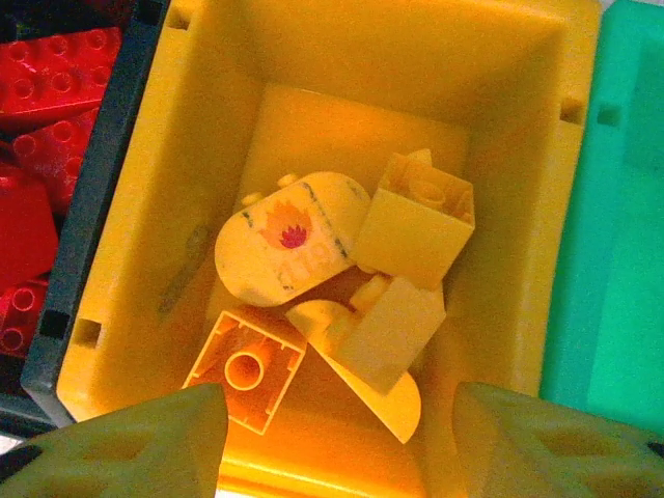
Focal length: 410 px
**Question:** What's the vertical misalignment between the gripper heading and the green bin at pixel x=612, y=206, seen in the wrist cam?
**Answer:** 35 mm up.

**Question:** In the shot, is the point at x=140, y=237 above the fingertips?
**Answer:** Yes.

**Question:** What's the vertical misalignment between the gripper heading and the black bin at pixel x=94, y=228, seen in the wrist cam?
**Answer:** 31 mm up.

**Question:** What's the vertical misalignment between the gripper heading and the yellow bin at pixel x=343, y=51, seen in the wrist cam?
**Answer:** 73 mm up.

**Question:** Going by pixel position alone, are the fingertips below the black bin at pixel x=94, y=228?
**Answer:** Yes.

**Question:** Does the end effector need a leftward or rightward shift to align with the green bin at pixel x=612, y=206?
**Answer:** Right.

